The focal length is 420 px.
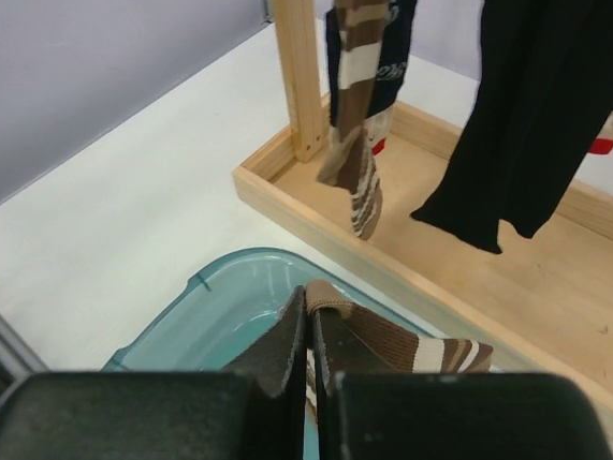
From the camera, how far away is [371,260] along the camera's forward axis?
437 millimetres

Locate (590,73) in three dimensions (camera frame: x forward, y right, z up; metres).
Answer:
(0.238, 0.164, 0.090)

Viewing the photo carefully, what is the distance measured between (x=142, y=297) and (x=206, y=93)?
36.8 cm

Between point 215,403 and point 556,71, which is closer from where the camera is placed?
point 215,403

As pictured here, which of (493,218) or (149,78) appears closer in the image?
(493,218)

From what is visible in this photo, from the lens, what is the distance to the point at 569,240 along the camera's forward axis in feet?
1.603

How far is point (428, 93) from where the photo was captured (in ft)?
2.186

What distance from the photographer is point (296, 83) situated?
18.64 inches

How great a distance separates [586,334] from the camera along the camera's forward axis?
0.424m

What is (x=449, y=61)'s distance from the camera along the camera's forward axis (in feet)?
2.343

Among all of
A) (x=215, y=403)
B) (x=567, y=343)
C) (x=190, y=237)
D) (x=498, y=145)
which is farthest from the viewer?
(x=190, y=237)

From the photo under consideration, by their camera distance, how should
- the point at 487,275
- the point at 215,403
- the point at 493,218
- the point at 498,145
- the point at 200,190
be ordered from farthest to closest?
the point at 200,190 > the point at 487,275 > the point at 493,218 > the point at 498,145 > the point at 215,403

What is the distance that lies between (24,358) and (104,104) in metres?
0.431

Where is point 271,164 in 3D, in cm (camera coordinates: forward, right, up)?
(54.6, -4.6, 8.5)

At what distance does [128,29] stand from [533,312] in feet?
2.304

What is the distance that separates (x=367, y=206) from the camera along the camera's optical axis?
15.46 inches

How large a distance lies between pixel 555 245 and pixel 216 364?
409mm

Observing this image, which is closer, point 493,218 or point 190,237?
point 493,218

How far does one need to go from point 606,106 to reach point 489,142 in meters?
0.069

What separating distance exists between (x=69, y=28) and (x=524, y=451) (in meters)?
0.737

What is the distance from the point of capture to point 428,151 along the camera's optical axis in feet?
1.915

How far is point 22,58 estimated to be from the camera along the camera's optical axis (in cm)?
57.3

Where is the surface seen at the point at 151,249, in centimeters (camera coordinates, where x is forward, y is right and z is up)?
(51.7, -19.0, -2.4)
